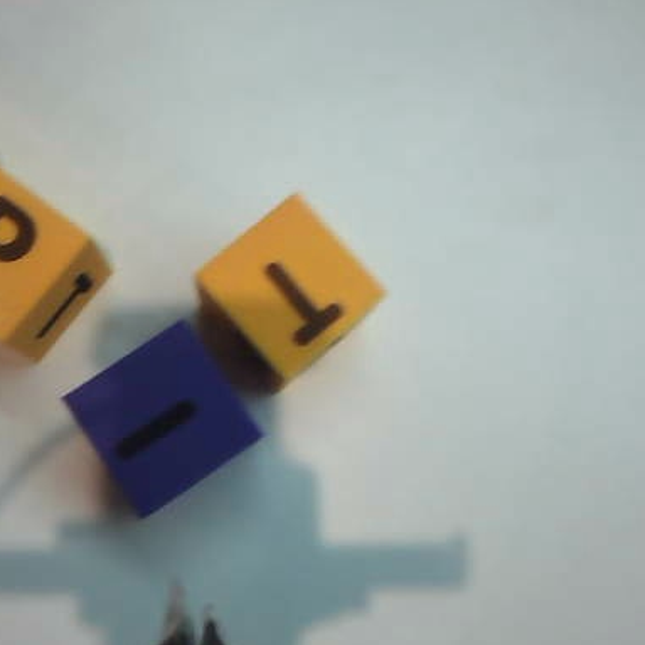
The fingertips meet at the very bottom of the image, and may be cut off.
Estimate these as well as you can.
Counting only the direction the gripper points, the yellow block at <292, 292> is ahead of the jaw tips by 0.182 meters.
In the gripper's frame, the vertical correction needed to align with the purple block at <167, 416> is 0.079 meters down.
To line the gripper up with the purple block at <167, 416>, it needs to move 0.029 meters left.
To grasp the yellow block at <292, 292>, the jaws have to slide right.
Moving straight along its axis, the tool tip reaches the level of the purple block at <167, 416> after 0.149 meters.
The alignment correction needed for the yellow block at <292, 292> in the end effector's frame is 0.014 meters right and 0.047 meters down.
